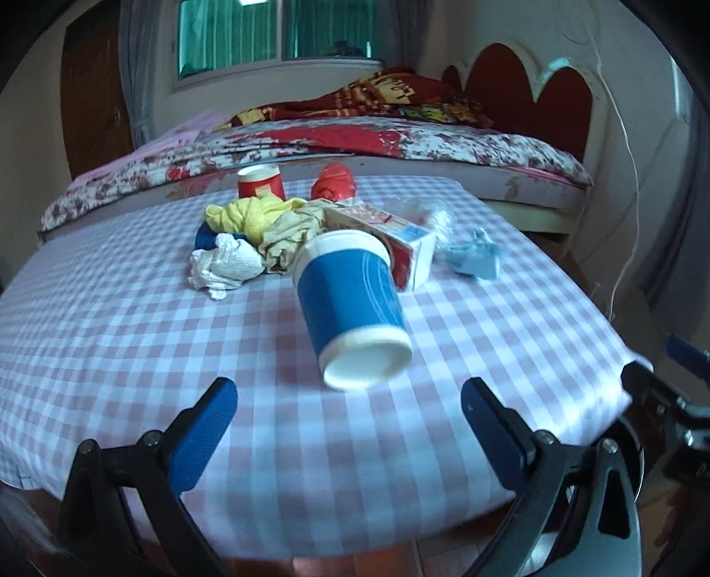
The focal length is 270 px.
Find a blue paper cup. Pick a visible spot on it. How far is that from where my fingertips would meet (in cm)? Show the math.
Where the fingertips would meet: at (345, 373), depth ≈ 13.1 cm
Blue paper cup: at (353, 302), depth ≈ 14.2 cm
Ahead = object depth - fingertip depth = 14.2 - 13.1 = 1.1 cm
Right of the fingertips ≈ 0.4 cm
Down from the fingertips ≈ -3.5 cm
Total distance = √(ahead² + right² + down²) = √(1.1² + 0.4² + (-3.5)²) = 3.7 cm
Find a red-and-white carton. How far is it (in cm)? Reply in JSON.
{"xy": [395, 242], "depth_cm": 20.8}
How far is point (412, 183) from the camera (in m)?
0.47
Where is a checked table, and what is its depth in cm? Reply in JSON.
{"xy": [133, 355], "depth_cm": 17.7}
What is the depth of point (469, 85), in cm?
113.5
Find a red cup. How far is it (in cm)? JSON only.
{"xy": [261, 181], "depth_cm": 28.3}
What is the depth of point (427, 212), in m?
0.26
